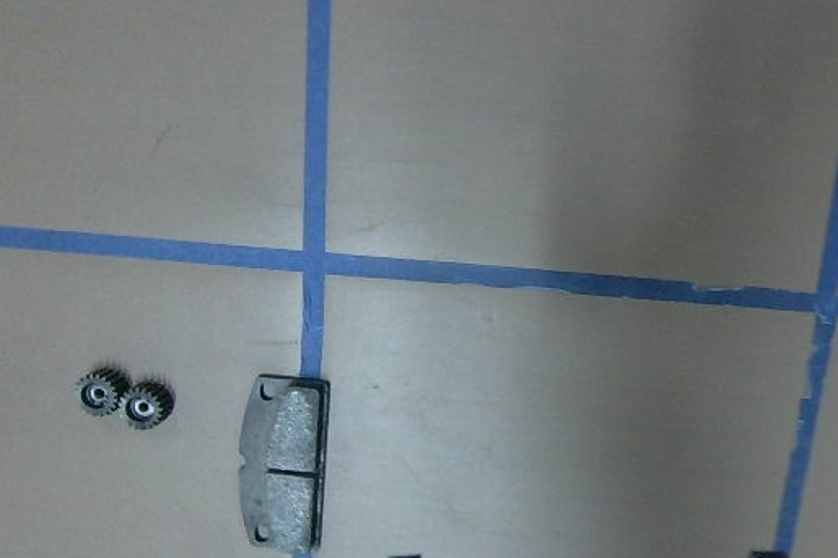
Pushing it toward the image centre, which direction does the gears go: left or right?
Right

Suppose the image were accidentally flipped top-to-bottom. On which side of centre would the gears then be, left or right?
Left

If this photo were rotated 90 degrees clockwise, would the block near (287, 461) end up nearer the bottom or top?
Top

